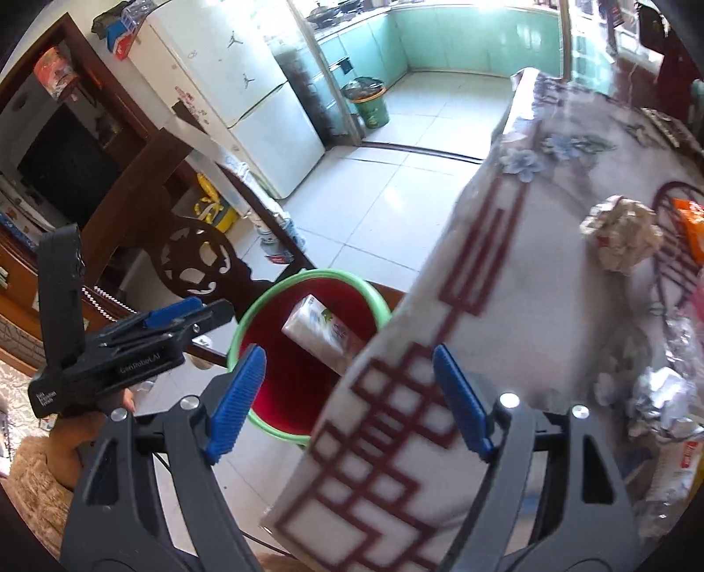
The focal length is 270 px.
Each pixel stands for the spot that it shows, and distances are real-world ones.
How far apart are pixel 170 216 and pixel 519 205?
56.1cm

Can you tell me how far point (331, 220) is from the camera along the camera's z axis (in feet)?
4.617

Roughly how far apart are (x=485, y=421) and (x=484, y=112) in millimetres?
2032

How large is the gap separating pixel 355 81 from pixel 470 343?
6.492 feet

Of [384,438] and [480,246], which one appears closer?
[384,438]

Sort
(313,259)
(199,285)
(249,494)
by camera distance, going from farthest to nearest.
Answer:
(313,259), (249,494), (199,285)

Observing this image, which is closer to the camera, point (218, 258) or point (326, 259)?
point (218, 258)

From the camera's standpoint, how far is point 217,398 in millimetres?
76

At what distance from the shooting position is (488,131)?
53.10 inches

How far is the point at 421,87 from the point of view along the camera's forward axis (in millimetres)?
1889

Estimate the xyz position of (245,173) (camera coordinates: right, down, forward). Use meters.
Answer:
(-0.211, -0.206, 0.486)

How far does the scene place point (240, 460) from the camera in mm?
908

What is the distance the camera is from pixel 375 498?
0.534 feet

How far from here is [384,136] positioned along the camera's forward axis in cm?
164.5

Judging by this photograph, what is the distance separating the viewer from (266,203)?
0.554m

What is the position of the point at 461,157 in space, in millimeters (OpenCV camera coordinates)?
(616, -657, 1315)

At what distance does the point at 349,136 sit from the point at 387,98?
71.4 centimetres

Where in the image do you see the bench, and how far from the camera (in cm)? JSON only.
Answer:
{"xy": [549, 308], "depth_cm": 18.8}
